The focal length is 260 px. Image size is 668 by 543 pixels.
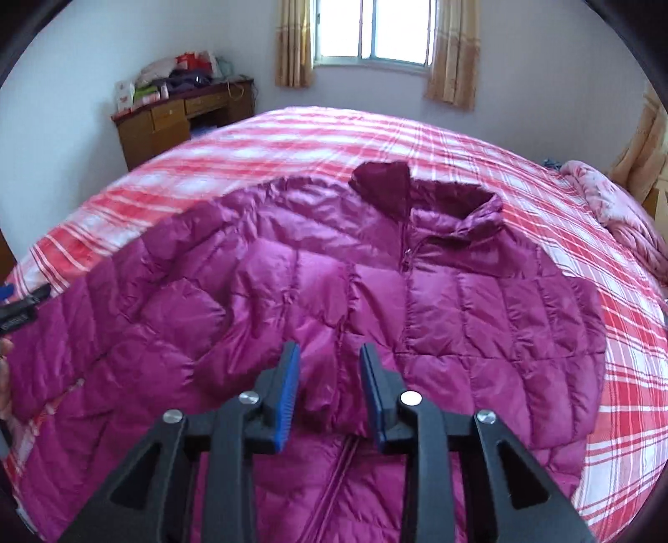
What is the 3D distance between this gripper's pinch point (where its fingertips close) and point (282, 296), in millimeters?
53

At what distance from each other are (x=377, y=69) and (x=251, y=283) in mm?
2134

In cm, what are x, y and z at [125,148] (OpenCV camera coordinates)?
(-158.8, -108.7, 133.9)

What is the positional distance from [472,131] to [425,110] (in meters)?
0.391

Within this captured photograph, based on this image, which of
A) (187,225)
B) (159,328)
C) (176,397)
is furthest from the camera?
(187,225)

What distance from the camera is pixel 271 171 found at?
427mm

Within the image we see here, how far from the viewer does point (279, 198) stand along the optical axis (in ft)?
0.898

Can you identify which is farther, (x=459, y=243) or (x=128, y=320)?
(x=459, y=243)

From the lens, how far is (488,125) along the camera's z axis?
52.59 inches

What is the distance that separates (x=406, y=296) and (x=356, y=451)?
0.123 metres

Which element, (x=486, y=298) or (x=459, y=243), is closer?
(x=486, y=298)

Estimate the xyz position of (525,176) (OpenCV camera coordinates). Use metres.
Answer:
(0.630, -0.346, 0.570)

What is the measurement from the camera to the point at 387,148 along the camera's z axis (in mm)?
548

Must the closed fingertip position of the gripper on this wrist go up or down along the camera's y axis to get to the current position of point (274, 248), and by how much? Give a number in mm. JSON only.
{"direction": "up", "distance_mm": 66}

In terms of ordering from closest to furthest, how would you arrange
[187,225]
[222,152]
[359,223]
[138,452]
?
[138,452] → [187,225] → [359,223] → [222,152]

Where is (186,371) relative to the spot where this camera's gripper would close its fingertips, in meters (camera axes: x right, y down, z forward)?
(-0.087, 0.016, 0.006)

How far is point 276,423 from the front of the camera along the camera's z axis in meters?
0.068

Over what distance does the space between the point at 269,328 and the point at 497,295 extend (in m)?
0.195

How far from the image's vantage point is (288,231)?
234 millimetres

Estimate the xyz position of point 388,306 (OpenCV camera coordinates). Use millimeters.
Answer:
(46, 15, 182)

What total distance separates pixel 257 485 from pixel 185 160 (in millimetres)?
651

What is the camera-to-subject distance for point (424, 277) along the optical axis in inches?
8.66

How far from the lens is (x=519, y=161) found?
72.2cm

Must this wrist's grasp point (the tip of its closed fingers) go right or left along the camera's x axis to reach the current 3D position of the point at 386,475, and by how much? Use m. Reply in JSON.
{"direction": "right", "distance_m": 0.032}

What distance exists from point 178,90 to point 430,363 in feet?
6.898

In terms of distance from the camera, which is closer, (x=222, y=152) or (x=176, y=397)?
(x=176, y=397)

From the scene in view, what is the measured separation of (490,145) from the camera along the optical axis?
0.817 m
